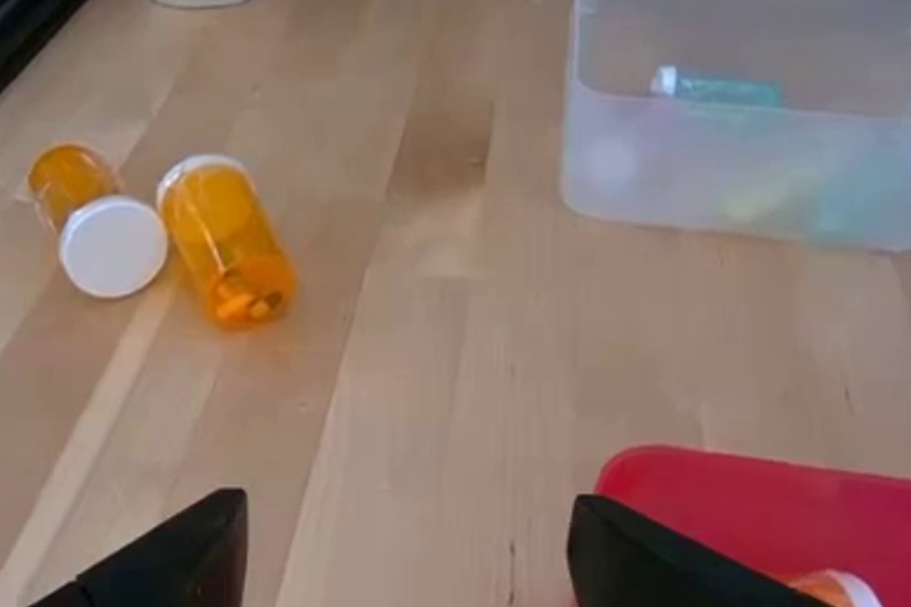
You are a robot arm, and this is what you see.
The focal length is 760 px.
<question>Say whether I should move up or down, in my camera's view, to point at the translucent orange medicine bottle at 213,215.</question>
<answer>up</answer>
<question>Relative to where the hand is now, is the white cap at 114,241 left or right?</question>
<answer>left</answer>
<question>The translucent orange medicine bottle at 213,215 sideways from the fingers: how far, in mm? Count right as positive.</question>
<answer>-65</answer>
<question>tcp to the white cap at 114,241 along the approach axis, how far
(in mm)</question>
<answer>226</answer>
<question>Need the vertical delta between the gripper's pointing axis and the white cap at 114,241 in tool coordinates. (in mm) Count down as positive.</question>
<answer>-9</answer>
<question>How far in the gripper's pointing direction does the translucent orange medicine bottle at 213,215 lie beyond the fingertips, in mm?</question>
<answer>227</answer>
